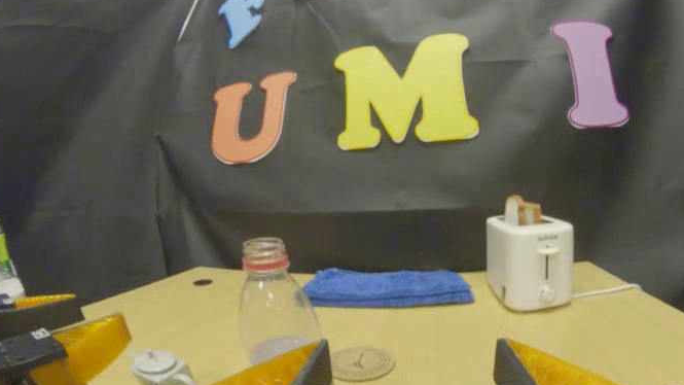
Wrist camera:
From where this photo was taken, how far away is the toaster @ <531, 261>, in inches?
I'd say 17.2 in.
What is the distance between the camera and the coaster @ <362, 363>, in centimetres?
Looks like 37.8 cm.
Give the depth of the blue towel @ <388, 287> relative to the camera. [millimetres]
I'd say 623 mm.
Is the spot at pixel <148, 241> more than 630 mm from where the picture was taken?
Yes
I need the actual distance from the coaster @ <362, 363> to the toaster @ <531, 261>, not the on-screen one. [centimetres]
30.8 cm
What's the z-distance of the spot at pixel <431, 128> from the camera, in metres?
The depth is 0.719 m.
